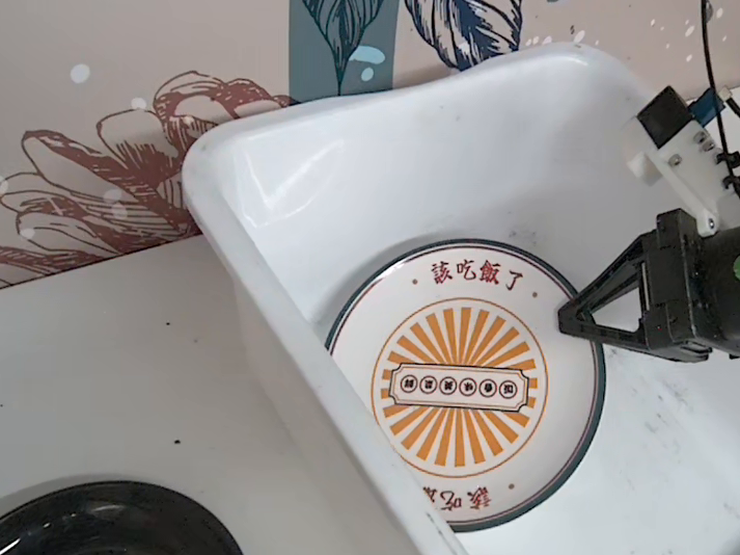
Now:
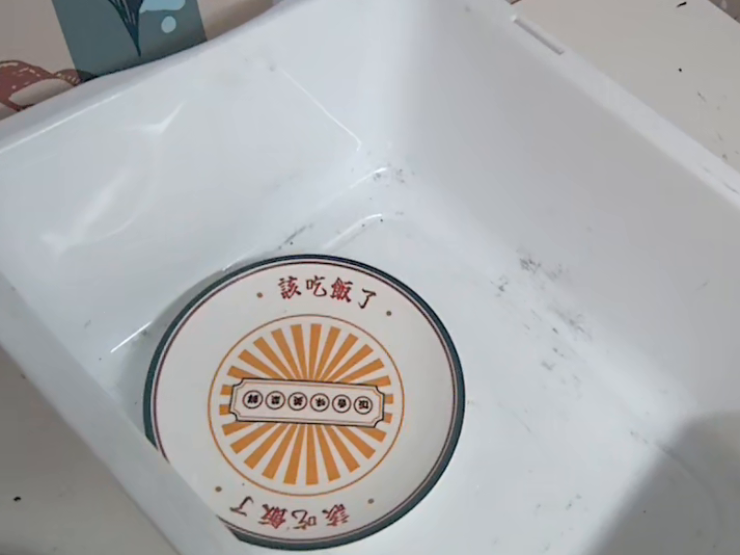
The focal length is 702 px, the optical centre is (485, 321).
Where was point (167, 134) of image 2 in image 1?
[368, 154]
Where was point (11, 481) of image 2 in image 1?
[175, 426]
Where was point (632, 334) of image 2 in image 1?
[735, 413]
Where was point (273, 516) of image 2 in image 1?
hidden
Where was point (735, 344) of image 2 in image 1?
out of view
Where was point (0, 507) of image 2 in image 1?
[162, 446]
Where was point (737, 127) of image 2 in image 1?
out of view
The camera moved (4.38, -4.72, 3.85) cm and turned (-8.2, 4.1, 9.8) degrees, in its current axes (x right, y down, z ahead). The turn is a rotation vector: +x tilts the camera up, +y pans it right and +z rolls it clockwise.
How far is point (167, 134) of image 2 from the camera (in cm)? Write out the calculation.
Match in image 1: (368, 154)
Lens distortion: small, but non-square pixels can throw off triangulation
Depth by eye ≈ 36.2 cm
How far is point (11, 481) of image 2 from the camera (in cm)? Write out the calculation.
Match in image 1: (175, 426)
Lens distortion: small, but non-square pixels can throw off triangulation
Depth by eye ≈ 37.0 cm
